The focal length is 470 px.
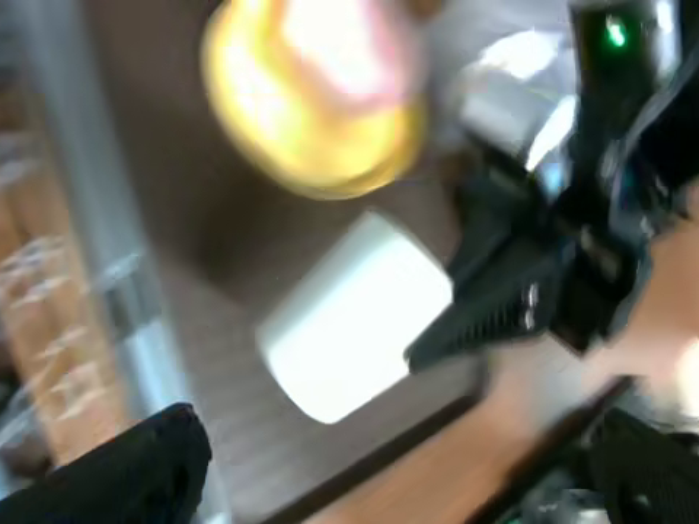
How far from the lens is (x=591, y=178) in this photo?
0.608 ft

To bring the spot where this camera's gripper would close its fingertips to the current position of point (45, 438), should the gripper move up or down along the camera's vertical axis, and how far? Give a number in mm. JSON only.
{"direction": "down", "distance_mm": 63}

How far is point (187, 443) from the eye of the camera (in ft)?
0.309

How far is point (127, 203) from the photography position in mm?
318

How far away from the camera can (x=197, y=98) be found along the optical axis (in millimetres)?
354

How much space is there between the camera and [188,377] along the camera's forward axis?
0.322 m

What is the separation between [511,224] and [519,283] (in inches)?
1.03

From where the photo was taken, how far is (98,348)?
0.282m

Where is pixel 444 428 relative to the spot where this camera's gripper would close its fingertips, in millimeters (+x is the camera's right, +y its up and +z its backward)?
(81, -122, -341)

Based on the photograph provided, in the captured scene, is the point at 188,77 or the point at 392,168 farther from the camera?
the point at 392,168

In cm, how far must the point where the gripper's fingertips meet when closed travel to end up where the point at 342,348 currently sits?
11.3

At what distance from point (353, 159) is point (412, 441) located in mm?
253

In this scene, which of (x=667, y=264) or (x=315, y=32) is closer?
(x=315, y=32)

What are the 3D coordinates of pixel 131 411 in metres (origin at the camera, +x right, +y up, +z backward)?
(-0.124, -0.086, -0.284)

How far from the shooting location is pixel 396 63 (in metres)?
0.405

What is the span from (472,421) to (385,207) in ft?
0.743

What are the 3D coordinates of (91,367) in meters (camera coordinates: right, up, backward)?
(-0.144, -0.059, -0.280)

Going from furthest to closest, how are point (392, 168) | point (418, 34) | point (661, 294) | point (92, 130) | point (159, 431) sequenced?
point (661, 294)
point (418, 34)
point (392, 168)
point (92, 130)
point (159, 431)

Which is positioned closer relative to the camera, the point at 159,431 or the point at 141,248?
the point at 159,431

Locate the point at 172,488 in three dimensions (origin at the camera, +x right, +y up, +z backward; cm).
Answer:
(-3.2, -4.1, -8.9)

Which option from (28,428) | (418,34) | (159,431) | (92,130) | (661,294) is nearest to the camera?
(159,431)

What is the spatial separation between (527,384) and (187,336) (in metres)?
0.366

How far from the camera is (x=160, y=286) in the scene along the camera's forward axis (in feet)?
1.055

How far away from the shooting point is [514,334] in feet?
0.691

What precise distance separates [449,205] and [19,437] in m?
0.376

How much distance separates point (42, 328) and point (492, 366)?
38.4 centimetres

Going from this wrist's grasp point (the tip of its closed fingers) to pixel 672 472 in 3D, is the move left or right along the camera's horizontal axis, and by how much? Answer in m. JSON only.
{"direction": "right", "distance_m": 0.039}
